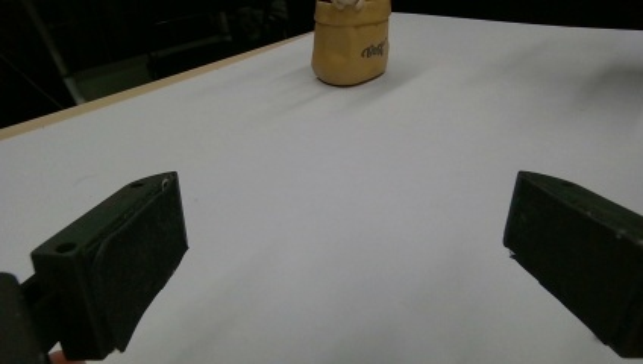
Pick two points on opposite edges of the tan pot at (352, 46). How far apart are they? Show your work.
Actual size ≈ 7.7 cm
Opposite edges: (314, 43), (388, 43)
Size in the image = 388 - 314 = 74 px
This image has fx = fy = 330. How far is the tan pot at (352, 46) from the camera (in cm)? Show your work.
Depth = focal length * actual size / size in the image = 330 * 7.7 / 74 = 34.3 cm
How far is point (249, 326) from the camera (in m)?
0.141
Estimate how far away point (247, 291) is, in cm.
15.5
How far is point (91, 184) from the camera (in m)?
0.236
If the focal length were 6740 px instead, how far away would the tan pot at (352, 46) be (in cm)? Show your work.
Depth = focal length * actual size / size in the image = 6740 * 7.7 / 74 = 701.3 cm
